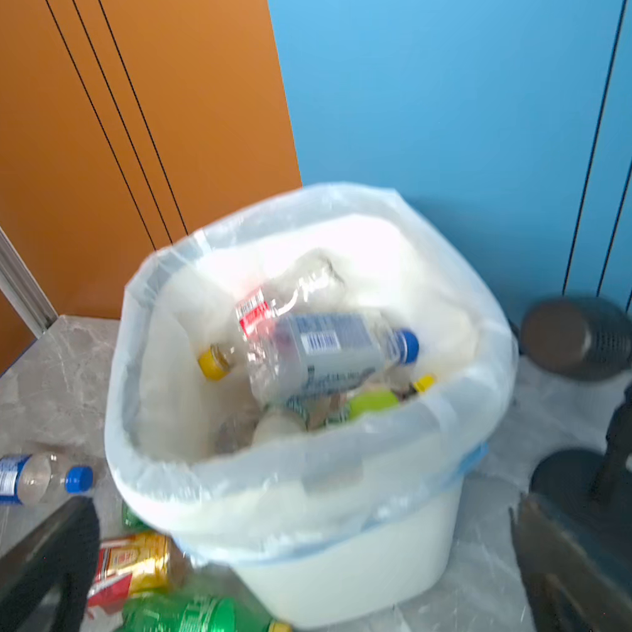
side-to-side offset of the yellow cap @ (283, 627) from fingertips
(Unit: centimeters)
Left 1.6 cm
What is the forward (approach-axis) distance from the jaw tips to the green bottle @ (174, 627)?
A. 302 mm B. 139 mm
B. 139 mm
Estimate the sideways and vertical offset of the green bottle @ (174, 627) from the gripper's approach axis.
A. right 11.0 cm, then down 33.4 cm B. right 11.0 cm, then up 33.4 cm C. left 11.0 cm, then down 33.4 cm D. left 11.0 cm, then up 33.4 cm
C. left 11.0 cm, then down 33.4 cm
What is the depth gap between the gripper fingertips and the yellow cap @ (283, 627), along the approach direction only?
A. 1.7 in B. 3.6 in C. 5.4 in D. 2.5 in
C. 5.4 in
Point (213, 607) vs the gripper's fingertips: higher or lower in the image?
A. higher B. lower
B. lower
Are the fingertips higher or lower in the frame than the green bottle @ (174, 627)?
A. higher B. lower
A. higher
